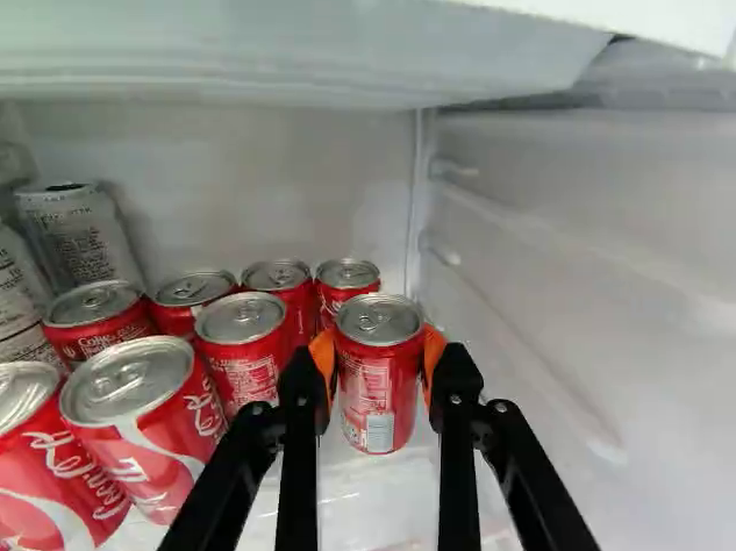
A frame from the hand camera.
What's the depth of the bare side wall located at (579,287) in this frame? Approximately 0.150 m.
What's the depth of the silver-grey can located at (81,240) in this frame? Approximately 0.235 m.
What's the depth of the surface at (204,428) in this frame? Approximately 0.147 m.
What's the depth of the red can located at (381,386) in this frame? Approximately 0.141 m.
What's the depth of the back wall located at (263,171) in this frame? Approximately 0.302 m.
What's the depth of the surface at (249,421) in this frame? Approximately 0.116 m.
